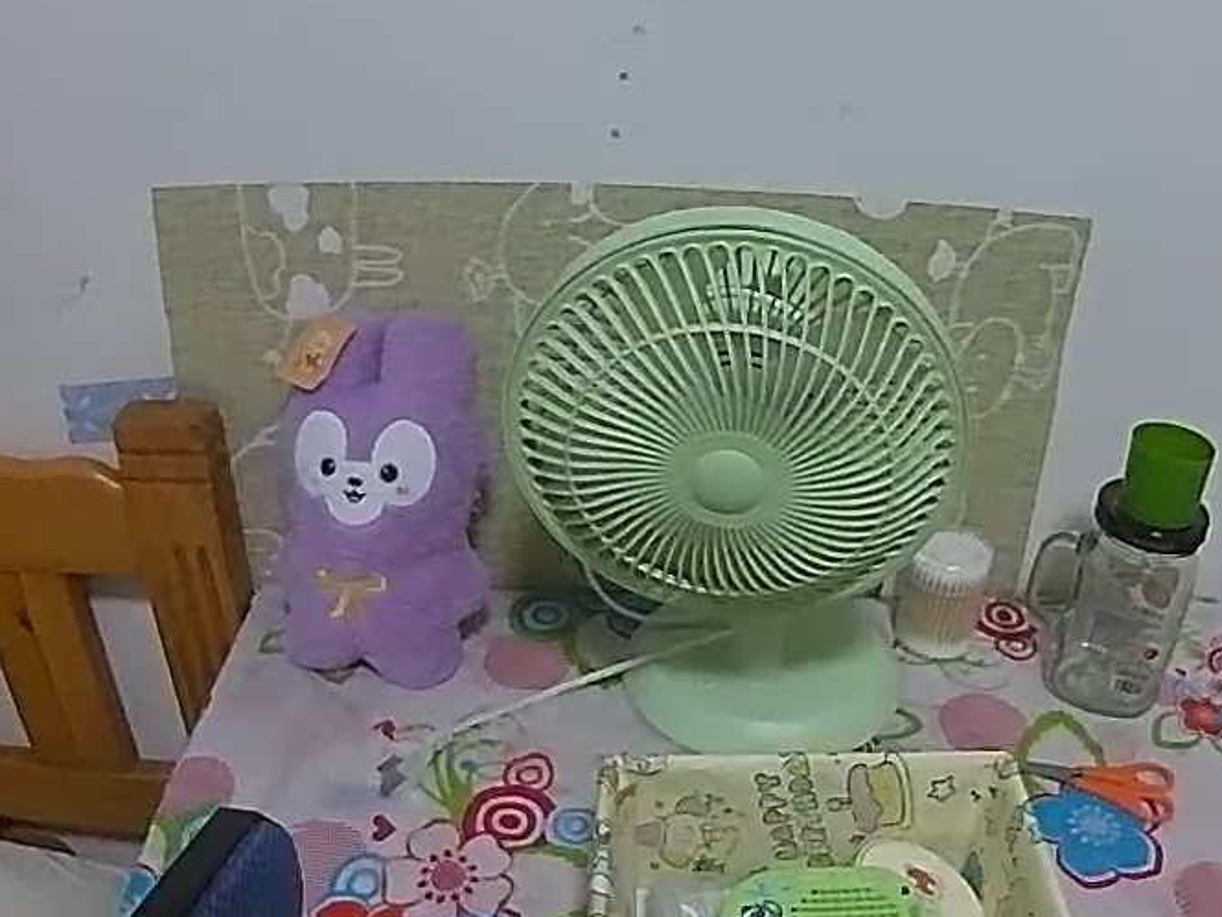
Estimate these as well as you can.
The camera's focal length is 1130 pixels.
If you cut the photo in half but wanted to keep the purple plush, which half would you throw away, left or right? right
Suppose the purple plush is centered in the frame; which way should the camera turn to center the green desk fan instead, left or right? right
